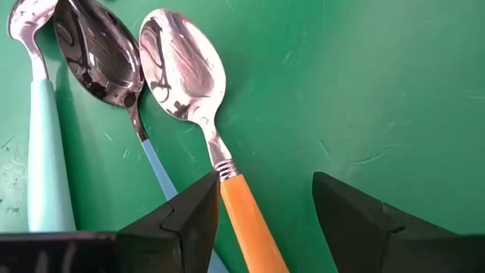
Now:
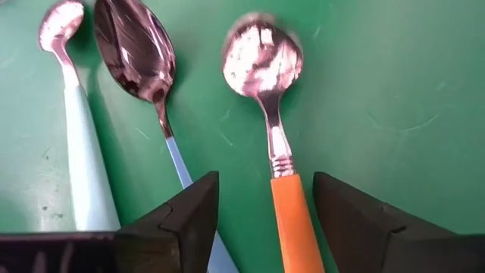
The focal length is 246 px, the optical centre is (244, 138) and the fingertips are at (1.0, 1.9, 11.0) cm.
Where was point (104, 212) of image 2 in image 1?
[60, 209]
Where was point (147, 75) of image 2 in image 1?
[115, 81]
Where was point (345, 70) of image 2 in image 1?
[304, 98]
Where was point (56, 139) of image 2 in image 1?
[18, 131]
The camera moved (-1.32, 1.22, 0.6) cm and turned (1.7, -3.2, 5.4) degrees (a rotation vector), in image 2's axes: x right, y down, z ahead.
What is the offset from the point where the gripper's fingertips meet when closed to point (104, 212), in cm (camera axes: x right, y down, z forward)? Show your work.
Match in image 1: (60, 209)
Lens distortion: small
Without the rotation = (60, 209) rotated by (-1.7, 3.2, -5.4) degrees = (86, 230)
Disparity in x = 86 - 104 = -18 px
Pixels from centre = 86 - 244 = -158 px
Depth = (focal length × move right - pixels from centre × move ahead) / disparity = (246 × (-1.32) - (-158) × 0.6) / (-18) = (-324.72 - (-94.8)) / (-18) = -229.92 / (-18) = 12.8 cm
Right of the camera = (x - centre x) × depth / focal length = (104 - 244) × 12.8 / 246 = -7.3 cm
Down from the camera = (y - centre y) × depth / focal length = (212 - 138) × 12.8 / 246 = 3.9 cm
Offset = (right, down, depth) - fingertips = (-7.3, 3.9, 12.8) - (1.0, 1.9, 11.0) = (-8.3, 2.0, 1.8) cm
Would closing now pinch that exact spot? no
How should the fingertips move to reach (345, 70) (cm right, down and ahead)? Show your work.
Match in image 1: (304, 98)
Lens distortion: small
Without the rotation = (304, 98) rotated by (-1.7, 3.2, -5.4) degrees = (315, 99)
Disparity in x = 315 - 345 = -30 px
Pixels from centre = 315 - 244 = 71 px
Depth = (focal length × move right - pixels from centre × move ahead) / disparity = (246 × (-1.32) - 71 × 0.6) / (-30) = (-324.72 - 42.6) / (-30) = -367.32 / (-30) = 12.2 cm
Right of the camera = (x - centre x) × depth / focal length = (345 - 244) × 12.2 / 246 = 5.0 cm
Down from the camera = (y - centre y) × depth / focal length = (70 - 138) × 12.2 / 246 = -3.4 cm
Offset = (right, down, depth) - fingertips = (5.0, -3.4, 12.2) - (1.0, 1.9, 11.0) = (4.0, -5.3, 1.2) cm
Would closing now pinch that exact spot? no
